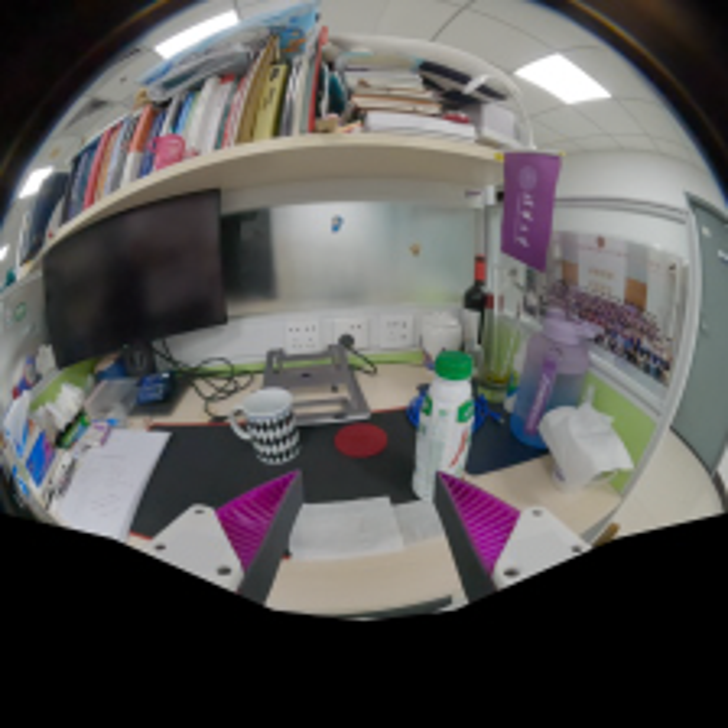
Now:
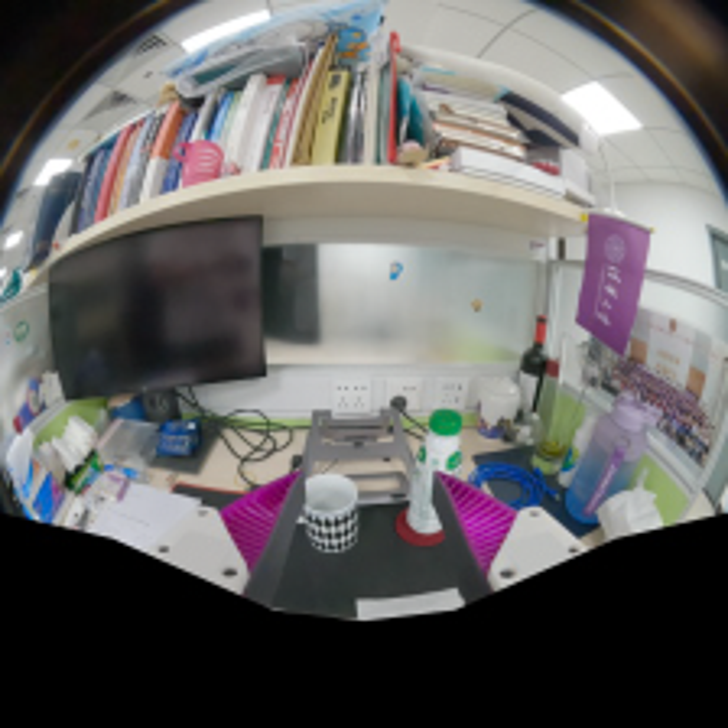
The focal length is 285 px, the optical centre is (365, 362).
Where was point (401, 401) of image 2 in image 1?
[349, 339]
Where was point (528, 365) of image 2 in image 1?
[470, 302]
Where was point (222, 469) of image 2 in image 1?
[190, 409]
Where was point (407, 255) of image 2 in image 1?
[347, 210]
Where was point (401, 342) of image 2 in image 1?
[346, 287]
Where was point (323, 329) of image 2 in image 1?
[277, 282]
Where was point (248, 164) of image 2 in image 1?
[204, 147]
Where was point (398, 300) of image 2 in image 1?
[340, 249]
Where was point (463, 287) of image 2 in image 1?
[400, 234]
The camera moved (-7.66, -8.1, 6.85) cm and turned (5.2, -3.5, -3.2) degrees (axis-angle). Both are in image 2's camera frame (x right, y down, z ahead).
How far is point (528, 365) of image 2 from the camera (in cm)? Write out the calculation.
Match in image 1: (470, 302)
Lens distortion: too large to triangulate
Estimated depth: about 58.8 cm
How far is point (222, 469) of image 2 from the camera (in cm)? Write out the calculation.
Match in image 1: (190, 409)
Lens distortion: too large to triangulate
Estimated depth: about 49.6 cm
